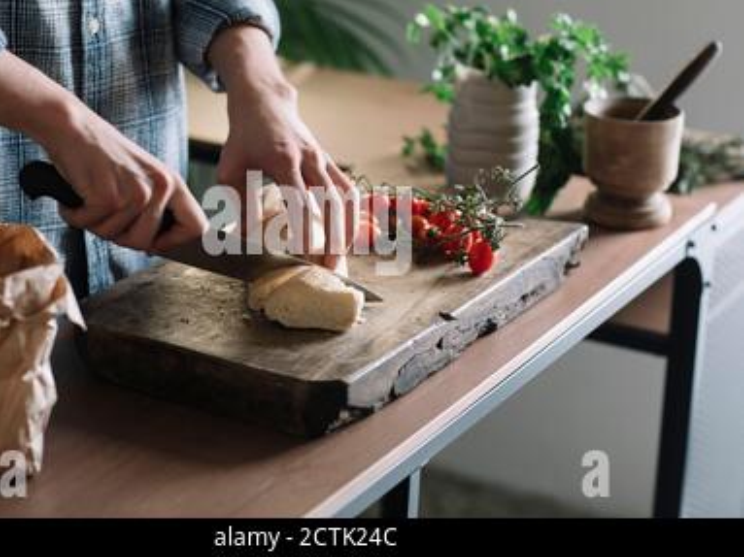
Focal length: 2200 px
1. How far does point (158,39) lie from the point of view of this shot?
2.06 m
2. What's the camera depth reading for the rustic chopping board at (311,363)?
1.73 m
3. the wooden mortar further than 1 m from cam
Write 1 for yes and 0 for no.
1
4. Please estimate how far the wooden mortar at (630,163) lies from the kitchen knife at (187,251).
0.51 m
5. Give me the difference in range between the white ceramic pot at (492,131) and the kitchen knife at (187,251), the first being farther.
0.34 m
